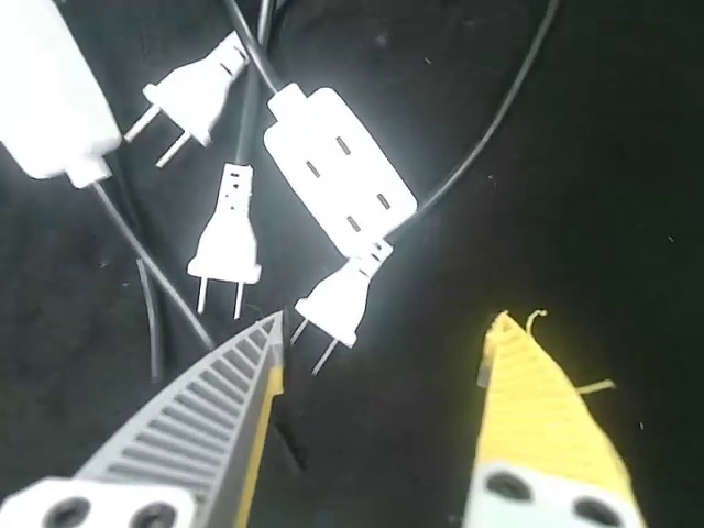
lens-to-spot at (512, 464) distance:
77 millimeters
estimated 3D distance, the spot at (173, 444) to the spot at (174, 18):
138 millimeters
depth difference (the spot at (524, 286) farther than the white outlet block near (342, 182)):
29 millimeters
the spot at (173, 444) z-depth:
83 millimeters
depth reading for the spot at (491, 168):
172 millimeters
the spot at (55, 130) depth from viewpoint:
150 millimeters
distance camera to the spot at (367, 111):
168 millimeters
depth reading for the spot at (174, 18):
164 millimeters
